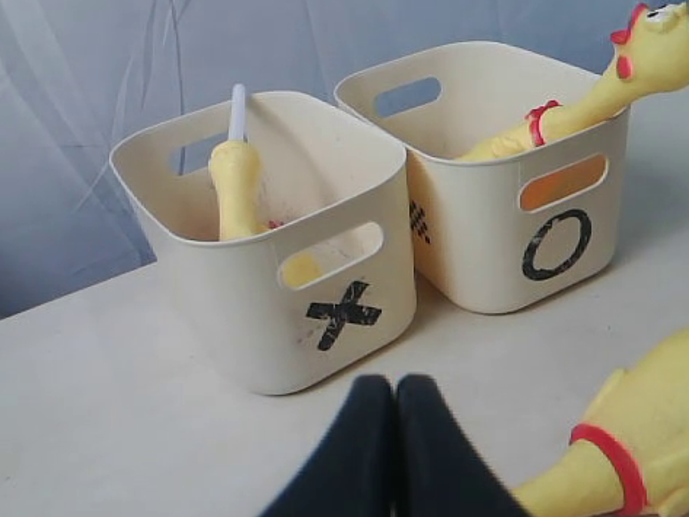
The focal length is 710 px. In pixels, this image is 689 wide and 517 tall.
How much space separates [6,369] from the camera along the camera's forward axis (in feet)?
2.044

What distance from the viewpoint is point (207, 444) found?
0.509 meters

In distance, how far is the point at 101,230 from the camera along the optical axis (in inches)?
33.72

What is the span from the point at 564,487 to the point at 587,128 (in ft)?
0.823

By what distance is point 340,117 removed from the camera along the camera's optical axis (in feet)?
1.967

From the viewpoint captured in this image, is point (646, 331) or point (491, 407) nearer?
point (491, 407)

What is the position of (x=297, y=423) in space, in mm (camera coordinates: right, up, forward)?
(-32, -115, 511)

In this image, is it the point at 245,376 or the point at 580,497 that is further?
the point at 245,376

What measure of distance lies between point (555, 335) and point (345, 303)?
165 mm

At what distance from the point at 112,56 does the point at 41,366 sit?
0.333m

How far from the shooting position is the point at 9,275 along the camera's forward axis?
33.72 inches

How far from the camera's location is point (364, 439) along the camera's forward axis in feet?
0.306

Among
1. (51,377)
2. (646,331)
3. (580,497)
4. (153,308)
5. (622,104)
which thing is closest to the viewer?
(580,497)

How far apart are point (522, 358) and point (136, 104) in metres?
0.510

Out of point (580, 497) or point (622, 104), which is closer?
point (580, 497)

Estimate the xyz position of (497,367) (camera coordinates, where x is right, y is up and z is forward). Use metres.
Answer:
(0.112, -0.080, 0.522)

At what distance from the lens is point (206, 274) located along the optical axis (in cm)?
47.3

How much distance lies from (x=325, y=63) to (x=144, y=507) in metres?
0.559

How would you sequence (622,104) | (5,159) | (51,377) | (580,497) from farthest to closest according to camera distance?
1. (5,159)
2. (51,377)
3. (622,104)
4. (580,497)

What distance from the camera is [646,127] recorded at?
80.3 centimetres

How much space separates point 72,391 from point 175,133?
0.762ft

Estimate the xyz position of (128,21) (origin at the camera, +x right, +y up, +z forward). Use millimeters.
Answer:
(-222, 245, 752)

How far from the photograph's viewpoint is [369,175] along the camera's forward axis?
1.906ft
